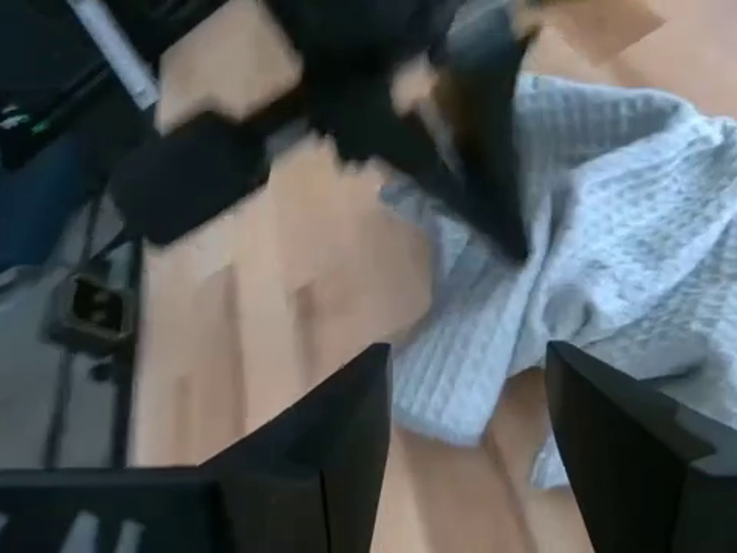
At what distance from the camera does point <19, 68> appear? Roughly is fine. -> Approx. 0.68 metres.
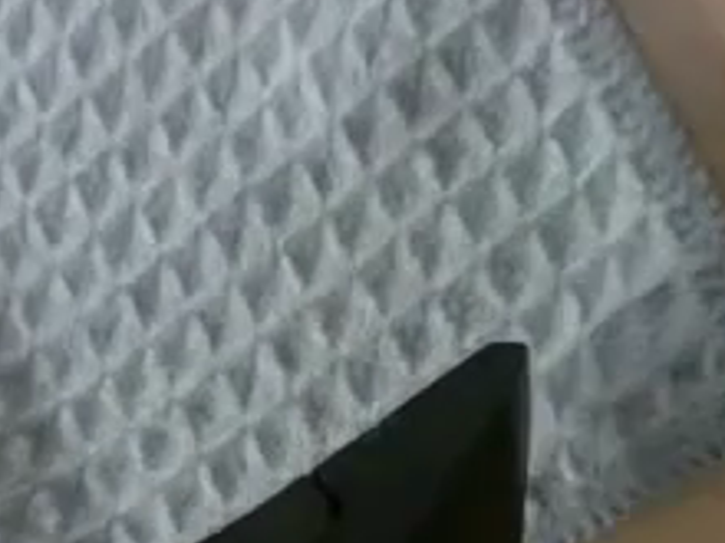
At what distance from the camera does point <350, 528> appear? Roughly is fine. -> Approx. 0.07 metres.
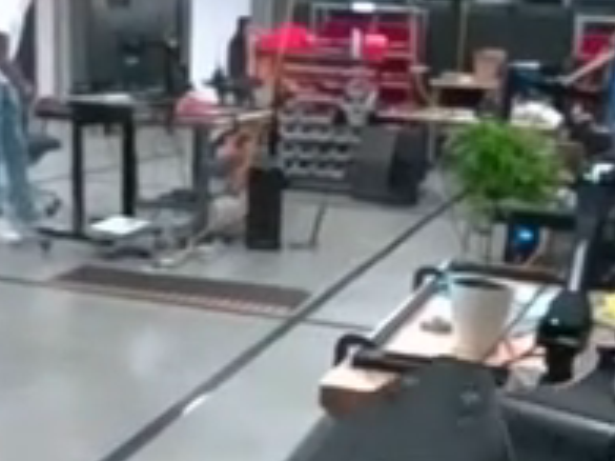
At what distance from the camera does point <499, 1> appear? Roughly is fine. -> Approx. 5.43 metres.
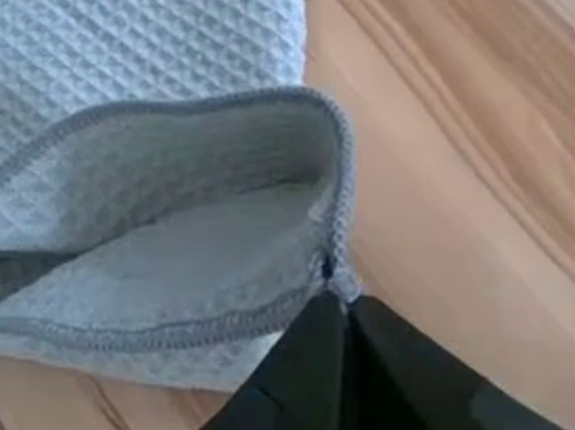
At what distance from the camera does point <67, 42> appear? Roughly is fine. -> Approx. 0.26 metres.
